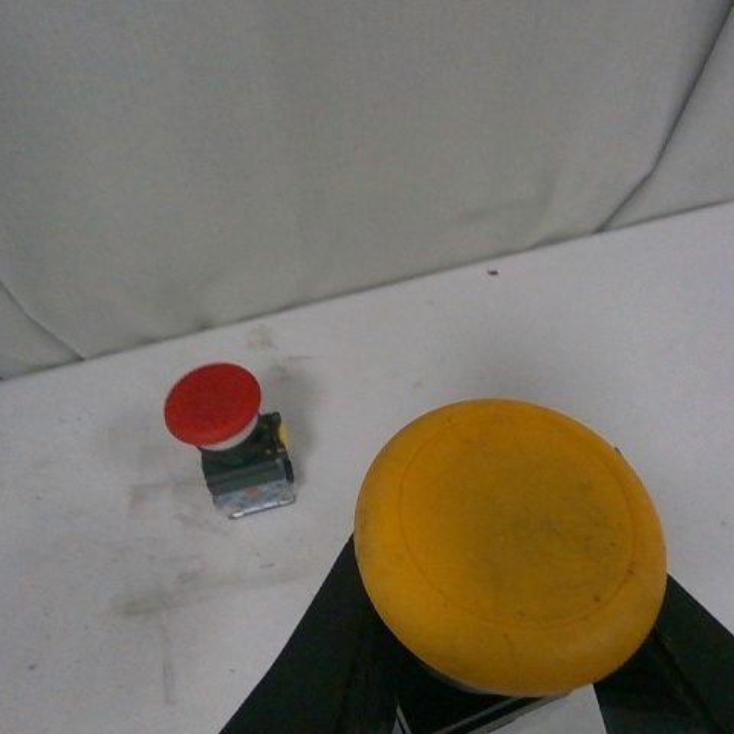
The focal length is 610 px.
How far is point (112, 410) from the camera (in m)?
0.329
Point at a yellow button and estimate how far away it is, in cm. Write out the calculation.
Pixel: (511, 543)
Endpoints: (357, 547), (664, 547)
Span in the image = 664 - 357 = 307 px
Physical span: about 3.6 cm
Depth = focal length * physical span / span in the image = 610 * 3.6 / 307 = 7.2 cm
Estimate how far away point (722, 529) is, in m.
0.270
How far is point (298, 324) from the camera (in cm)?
35.7
